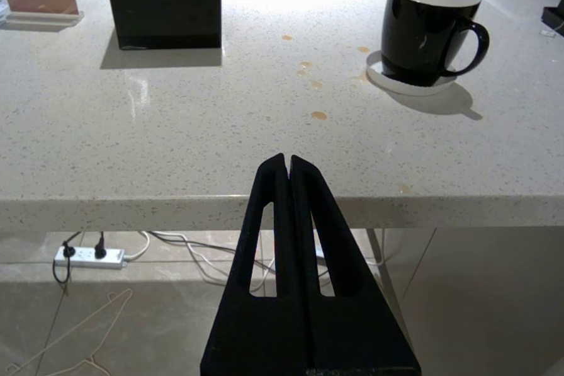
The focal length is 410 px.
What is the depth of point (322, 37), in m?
0.583
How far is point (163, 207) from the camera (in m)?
0.340
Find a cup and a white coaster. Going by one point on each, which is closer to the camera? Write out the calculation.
Cup: pixel (432, 5), depth ≈ 40.7 cm
White coaster: pixel (384, 82), depth ≈ 47.1 cm
Depths: 40.7 < 47.1
Answer: cup
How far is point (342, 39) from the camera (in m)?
0.581
